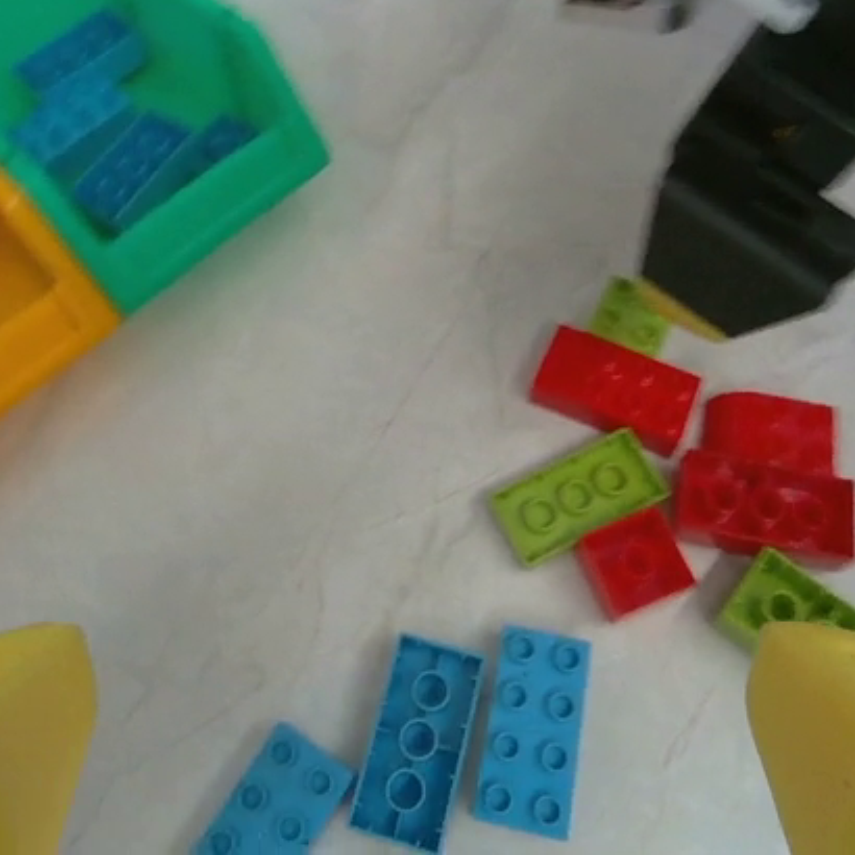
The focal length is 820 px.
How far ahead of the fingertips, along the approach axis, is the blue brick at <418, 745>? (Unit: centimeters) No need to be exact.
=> 12
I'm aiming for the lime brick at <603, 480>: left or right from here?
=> right
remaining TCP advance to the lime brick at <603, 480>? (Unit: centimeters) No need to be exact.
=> 20
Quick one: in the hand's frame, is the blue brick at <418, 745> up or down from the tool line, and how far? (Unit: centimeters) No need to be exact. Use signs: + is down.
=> 17
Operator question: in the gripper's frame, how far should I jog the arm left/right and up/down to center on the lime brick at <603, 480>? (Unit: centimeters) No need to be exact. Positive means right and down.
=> 8, 11
